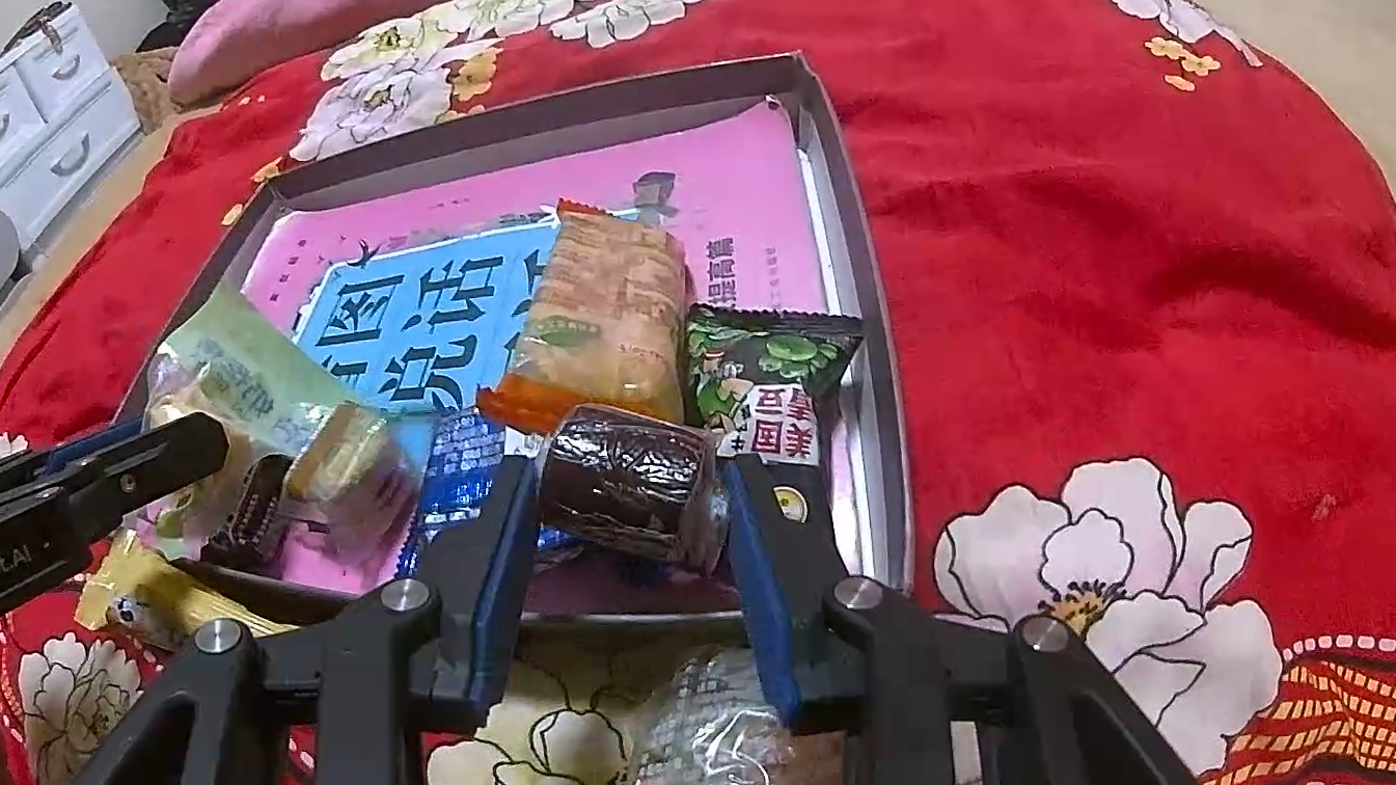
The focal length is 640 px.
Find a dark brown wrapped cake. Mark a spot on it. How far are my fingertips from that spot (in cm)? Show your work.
Where the fingertips would meet: pixel (639, 484), depth ≈ 12.9 cm
Dark brown wrapped cake: pixel (628, 481), depth ≈ 11.1 cm
Ahead = object depth - fingertip depth = 11.1 - 12.9 = -1.8 cm
Right of the fingertips ≈ -0.2 cm
Down from the fingertips ≈ -0.6 cm
Distance = √(ahead² + right² + down²) = √((-1.8)² + (-0.2)² + (-0.6)²) = 1.9 cm
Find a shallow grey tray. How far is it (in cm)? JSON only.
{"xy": [868, 308], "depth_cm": 16.7}
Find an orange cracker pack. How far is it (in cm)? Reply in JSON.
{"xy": [603, 318], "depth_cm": 15.6}
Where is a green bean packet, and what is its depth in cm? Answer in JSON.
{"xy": [766, 374], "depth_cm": 15.5}
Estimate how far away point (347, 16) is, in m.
0.58
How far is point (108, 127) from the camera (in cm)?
116.6
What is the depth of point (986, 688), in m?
0.06
